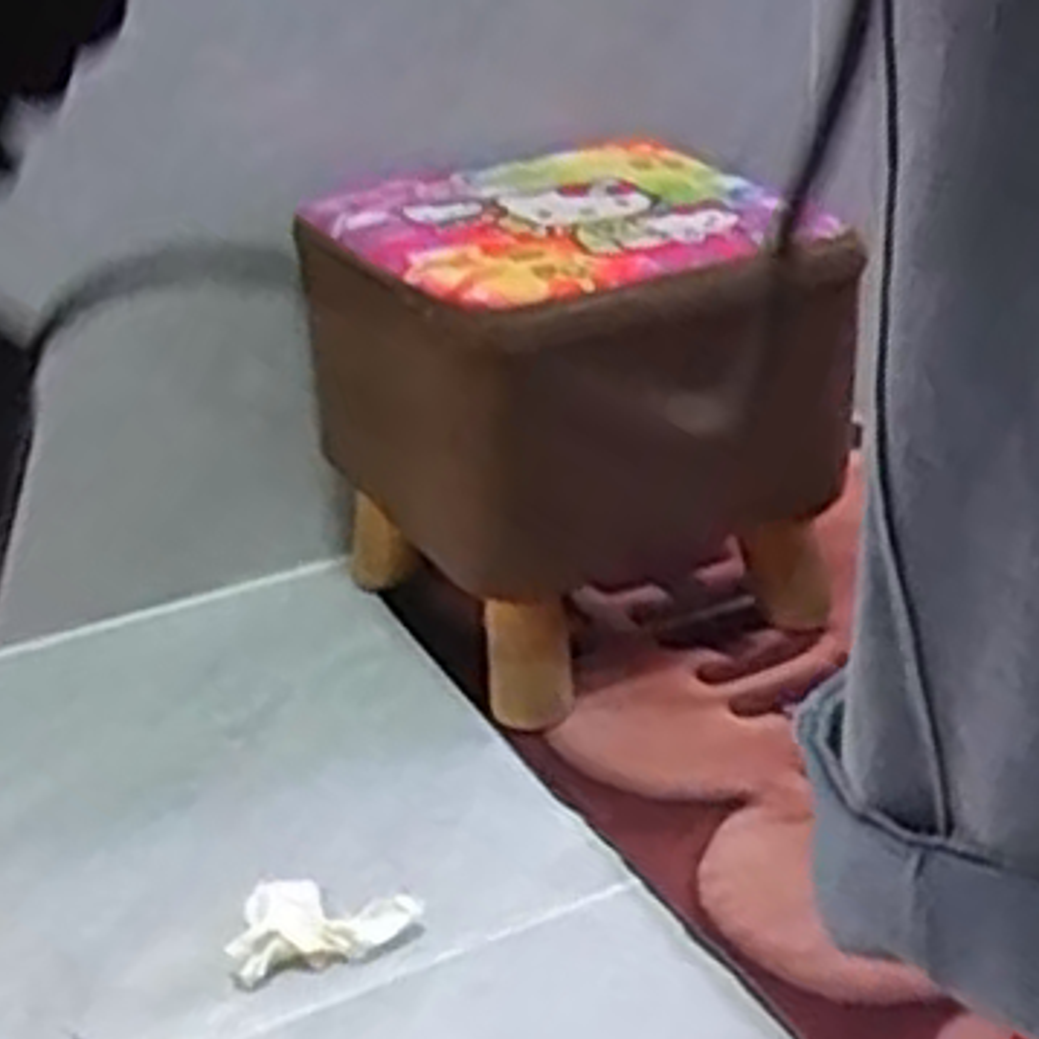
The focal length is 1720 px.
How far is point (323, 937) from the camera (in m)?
0.78
